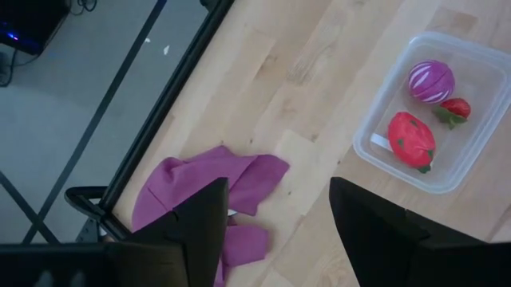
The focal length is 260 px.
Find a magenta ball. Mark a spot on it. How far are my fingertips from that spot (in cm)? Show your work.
Where the fingertips would meet: at (281, 191), depth: about 11.0 cm
Magenta ball: at (432, 76), depth: about 30.4 cm
Ahead = object depth - fingertip depth = 30.4 - 11.0 = 19.4 cm
Right of the fingertips: about 19.7 cm
Down from the fingertips: about -10.1 cm
Distance = sqrt(ahead^2 + right^2 + down^2) = sqrt(19.4^2 + 19.7^2 + (-10.1)^2) = 29.4 cm
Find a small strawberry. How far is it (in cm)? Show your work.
Pixel: (453, 111)
Edge pixels: (447, 100), (459, 123)
Apparent size = sqrt((459 - 447)^2 + (123 - 100)^2) = 26 px
Real size: about 3.2 cm
Depth = focal length * real size / apparent size = 260 * 3.2 / 26 = 32.0 cm
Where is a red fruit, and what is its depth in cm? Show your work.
Pixel: (410, 135)
Edge pixels: (400, 160), (424, 124)
Apparent size = sqrt((424 - 400)^2 + (160 - 124)^2) = 43 px
Real size: about 5.0 cm
Depth = focal length * real size / apparent size = 260 * 5.0 / 43 = 30.2 cm
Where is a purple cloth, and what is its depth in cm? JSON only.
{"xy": [254, 172], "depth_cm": 38.9}
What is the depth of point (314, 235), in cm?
36.9
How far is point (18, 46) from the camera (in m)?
1.867
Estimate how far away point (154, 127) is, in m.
0.470
